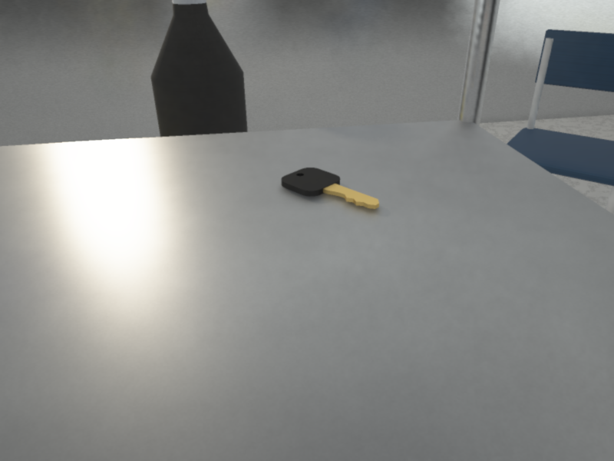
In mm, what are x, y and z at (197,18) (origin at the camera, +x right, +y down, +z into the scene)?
(-97, -189, 438)

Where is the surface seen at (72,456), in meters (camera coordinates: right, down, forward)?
(-0.055, 0.053, 0.116)

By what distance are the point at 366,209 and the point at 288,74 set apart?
10.575 ft

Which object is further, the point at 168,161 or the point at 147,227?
the point at 168,161

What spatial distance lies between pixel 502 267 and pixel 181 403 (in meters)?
0.12

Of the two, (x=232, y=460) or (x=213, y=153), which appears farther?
(x=213, y=153)

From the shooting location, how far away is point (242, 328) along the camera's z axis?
0.509 feet

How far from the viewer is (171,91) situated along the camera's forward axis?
0.44 meters

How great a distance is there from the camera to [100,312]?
16.3 cm

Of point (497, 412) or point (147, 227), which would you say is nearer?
point (497, 412)

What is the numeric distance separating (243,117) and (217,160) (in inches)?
8.55

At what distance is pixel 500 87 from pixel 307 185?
3755mm

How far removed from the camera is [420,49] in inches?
131.63

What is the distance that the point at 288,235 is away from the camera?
20.6 cm

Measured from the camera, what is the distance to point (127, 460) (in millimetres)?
115

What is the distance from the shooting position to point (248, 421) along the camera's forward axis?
0.408 ft

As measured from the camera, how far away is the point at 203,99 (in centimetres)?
44.6
